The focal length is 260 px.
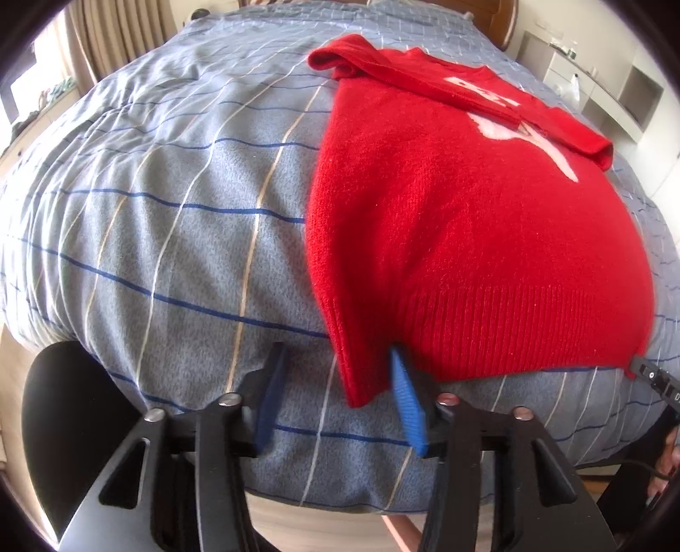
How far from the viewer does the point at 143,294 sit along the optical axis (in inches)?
4.07

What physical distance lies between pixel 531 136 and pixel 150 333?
1.071ft

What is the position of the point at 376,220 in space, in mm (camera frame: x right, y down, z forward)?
(18, -27, 112)

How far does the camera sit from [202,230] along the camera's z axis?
0.114 meters

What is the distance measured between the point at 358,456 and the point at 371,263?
0.294 feet

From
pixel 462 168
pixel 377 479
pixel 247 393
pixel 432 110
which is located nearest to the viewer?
pixel 247 393

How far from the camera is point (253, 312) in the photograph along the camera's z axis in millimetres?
107

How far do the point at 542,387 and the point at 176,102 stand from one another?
37.5 centimetres

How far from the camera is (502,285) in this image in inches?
4.14

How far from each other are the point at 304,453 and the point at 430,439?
0.066 m

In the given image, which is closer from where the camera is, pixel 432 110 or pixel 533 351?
pixel 533 351

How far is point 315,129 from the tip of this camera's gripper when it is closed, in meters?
0.131

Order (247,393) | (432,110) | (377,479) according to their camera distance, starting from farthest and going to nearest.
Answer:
1. (432,110)
2. (377,479)
3. (247,393)

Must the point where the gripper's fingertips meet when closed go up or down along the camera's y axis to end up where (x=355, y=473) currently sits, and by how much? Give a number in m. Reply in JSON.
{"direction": "down", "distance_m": 0.057}

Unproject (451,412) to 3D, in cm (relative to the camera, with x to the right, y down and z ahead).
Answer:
(3.5, 4.0, 6.8)

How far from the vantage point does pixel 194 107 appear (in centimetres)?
16.7

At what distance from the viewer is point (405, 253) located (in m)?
0.107

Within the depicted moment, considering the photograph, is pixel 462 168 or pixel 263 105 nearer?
pixel 462 168

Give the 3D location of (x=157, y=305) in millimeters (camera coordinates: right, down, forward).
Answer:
(-85, 11, 104)

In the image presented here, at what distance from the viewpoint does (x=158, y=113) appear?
175 mm

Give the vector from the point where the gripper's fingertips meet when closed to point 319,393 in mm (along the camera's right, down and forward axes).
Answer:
(-7, 13, -24)

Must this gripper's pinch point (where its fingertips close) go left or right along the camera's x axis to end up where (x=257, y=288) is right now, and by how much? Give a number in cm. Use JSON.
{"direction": "left", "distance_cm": 3.3}

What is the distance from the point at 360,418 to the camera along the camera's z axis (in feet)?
0.349

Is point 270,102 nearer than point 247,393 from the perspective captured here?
No

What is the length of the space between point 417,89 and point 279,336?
0.222 meters

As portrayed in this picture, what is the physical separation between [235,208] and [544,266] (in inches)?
6.35

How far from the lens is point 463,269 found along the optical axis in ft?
0.347
